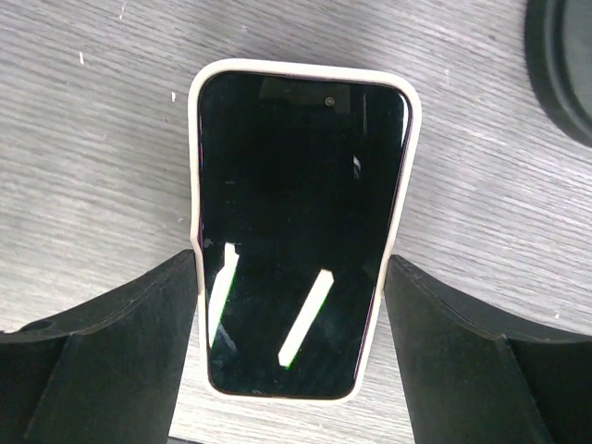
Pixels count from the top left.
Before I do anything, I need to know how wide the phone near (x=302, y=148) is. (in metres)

Just about 0.076 m.

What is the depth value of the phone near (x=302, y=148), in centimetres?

12.2 cm or so.

